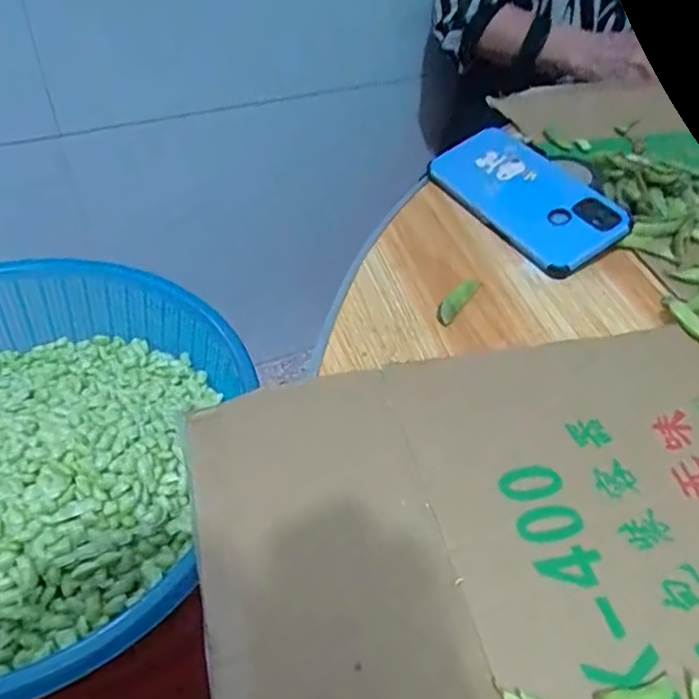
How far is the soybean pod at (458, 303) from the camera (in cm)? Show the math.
Edge pixels: (475, 279), (440, 323)
Actual size across the view ~ 3.9 cm
Size in pixels = sqrt((475 - 440)**2 + (323 - 279)**2) = 56 px
Focal length ~ 640 px
Distance = focal length * actual size / size in pixels = 640 * 3.9 / 56 = 44.6 cm
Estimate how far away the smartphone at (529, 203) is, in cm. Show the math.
Edge pixels: (463, 141), (600, 254)
Actual size across the view ~ 14.2 cm
Size in pixels = sqrt((600 - 463)**2 + (254 - 141)**2) = 178 px
Distance = focal length * actual size / size in pixels = 640 * 14.2 / 178 = 51.1 cm
